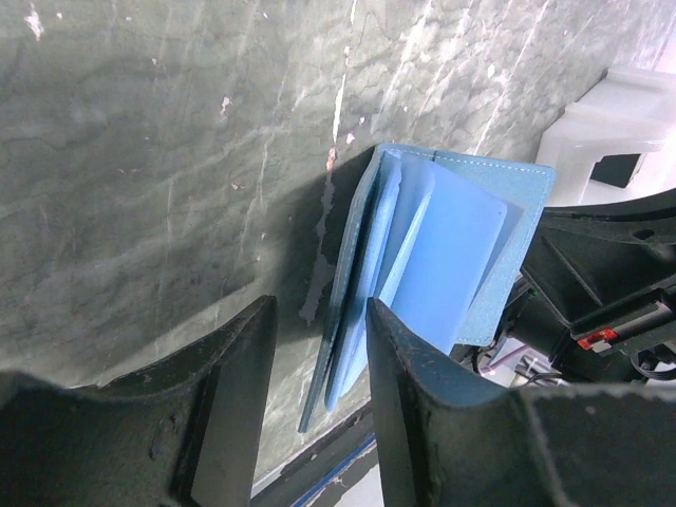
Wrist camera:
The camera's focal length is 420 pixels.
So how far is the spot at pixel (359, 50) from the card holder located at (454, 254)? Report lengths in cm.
roughly 8.3 cm
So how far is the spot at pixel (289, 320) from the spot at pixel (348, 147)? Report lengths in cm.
roughly 8.2 cm
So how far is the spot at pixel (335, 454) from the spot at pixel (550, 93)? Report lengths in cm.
roughly 31.0 cm
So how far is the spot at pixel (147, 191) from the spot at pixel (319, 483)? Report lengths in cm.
roughly 26.5 cm
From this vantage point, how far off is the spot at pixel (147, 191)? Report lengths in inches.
roughly 4.5 in
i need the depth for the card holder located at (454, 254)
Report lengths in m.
roughly 0.160 m
